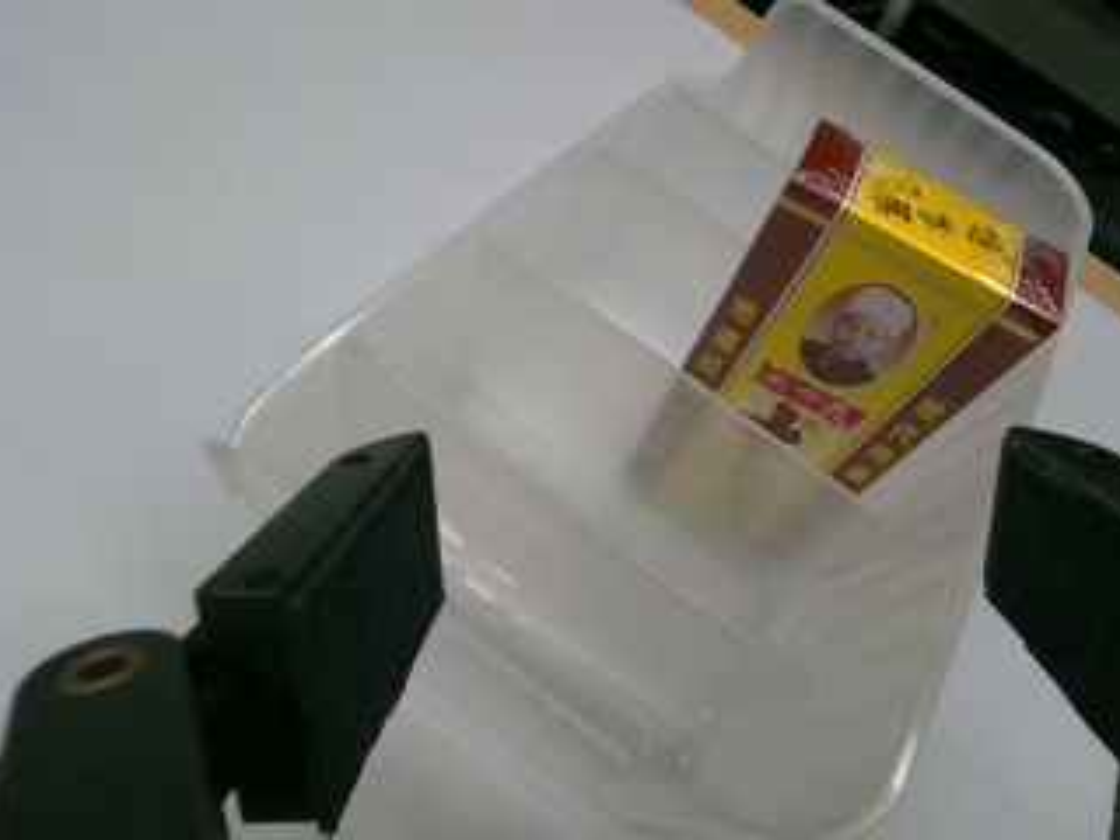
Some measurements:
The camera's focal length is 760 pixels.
A grasp on the small box located at x=890, y=302 requires a jaw opening of about 58 mm.
From where the picture was taken, the small box located at x=890, y=302 is about 157 mm away.
